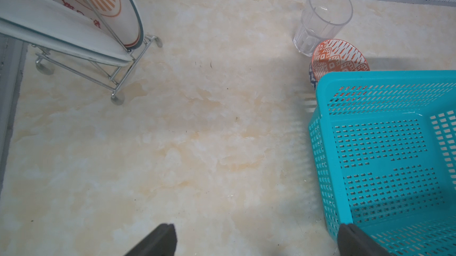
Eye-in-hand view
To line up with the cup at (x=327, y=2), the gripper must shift right.
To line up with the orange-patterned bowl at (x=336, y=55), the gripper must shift right.
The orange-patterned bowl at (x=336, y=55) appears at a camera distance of 13.2 in.
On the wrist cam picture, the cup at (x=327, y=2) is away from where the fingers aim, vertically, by 5.2 in up.
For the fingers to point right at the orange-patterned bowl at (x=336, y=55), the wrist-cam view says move up.
